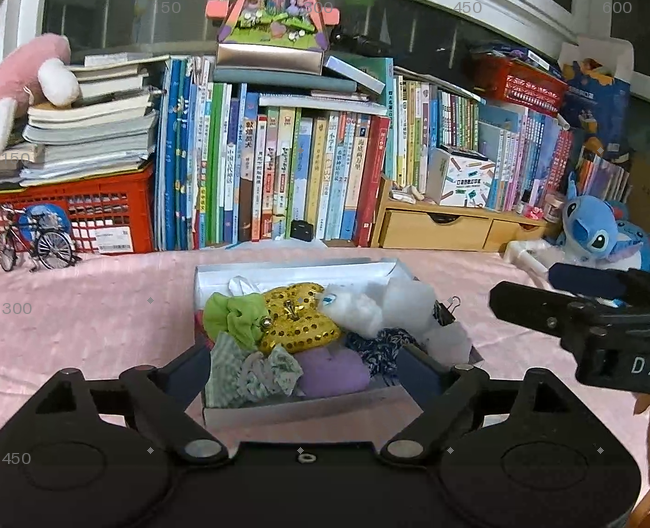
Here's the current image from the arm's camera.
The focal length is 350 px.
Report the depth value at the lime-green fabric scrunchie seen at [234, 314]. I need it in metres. ~0.321 m
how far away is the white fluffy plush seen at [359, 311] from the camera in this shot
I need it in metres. ~0.348 m
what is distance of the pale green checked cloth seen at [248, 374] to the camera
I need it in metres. ~0.278 m
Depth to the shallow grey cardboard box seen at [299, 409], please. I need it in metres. ~0.280 m
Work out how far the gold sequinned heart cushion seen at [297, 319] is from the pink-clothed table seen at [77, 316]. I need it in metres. ~0.275 m
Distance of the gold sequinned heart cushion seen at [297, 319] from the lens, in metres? ~0.361 m
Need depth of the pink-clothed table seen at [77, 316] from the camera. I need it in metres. ~0.342 m
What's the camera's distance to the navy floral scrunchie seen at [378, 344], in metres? ~0.356 m
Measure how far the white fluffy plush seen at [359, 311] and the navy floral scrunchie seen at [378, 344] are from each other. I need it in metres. ~0.043 m
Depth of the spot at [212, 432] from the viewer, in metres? ~0.264 m
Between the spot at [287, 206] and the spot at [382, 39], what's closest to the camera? The spot at [287, 206]
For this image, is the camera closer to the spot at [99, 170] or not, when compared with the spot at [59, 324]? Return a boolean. False
